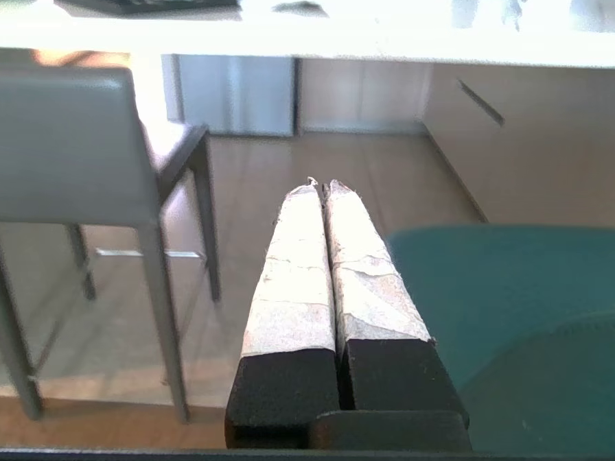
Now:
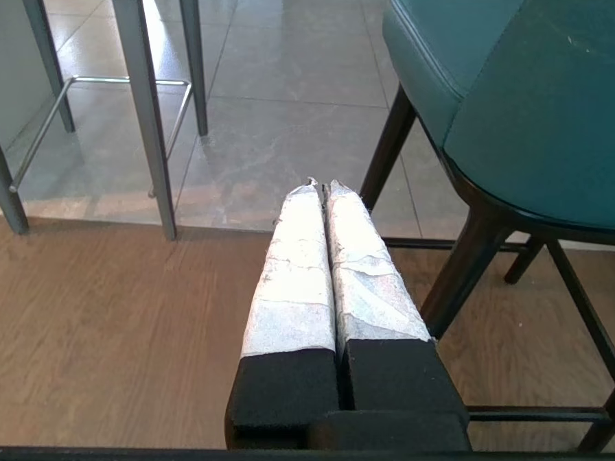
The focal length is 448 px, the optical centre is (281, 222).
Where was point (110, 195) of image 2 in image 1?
[125, 371]
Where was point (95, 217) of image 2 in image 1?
[108, 397]
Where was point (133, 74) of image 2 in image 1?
[151, 285]
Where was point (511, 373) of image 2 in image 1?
out of view
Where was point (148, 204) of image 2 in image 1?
[161, 381]
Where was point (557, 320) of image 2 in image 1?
out of view
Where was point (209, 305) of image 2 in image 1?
out of view
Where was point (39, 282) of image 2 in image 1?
out of view
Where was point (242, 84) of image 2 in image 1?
[253, 242]
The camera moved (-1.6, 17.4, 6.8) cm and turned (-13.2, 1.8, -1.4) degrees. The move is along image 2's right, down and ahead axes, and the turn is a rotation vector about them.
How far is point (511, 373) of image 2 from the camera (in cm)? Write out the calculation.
Same point in image 1: out of view, so can't triangulate
Depth ≈ 84.7 cm
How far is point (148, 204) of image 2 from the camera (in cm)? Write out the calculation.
Same point in image 1: (161, 381)
Lens distortion: small
With the camera's turn undone = (161, 381) rotated by (13.2, -1.8, 1.4) degrees = (150, 270)
Shift in y = 270 - 204 = 66 px
Pixels from centre = 270 - 222 = 48 px
Depth = (focal length × move down - pixels from centre × move ahead) / shift = (448 × 17.4 - 48 × 6.8) / 66 = (7795.2 - 326.4) / 66 = 7468.8 / 66 = 113.2 cm
